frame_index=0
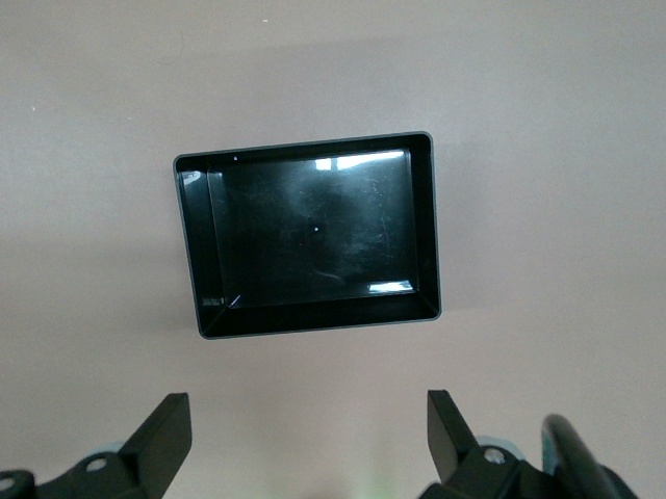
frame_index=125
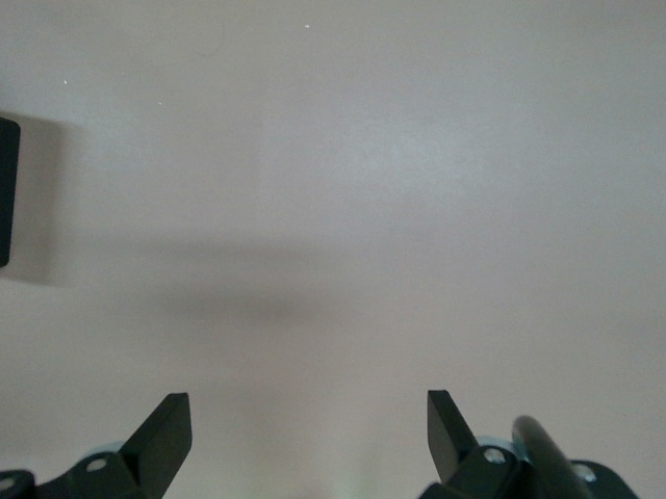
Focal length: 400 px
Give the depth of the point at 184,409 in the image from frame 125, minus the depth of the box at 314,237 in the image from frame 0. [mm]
-461 mm
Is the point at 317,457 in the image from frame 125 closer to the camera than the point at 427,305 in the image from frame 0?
No
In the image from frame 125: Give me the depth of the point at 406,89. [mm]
583 mm
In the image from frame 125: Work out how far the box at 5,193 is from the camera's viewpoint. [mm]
589 mm
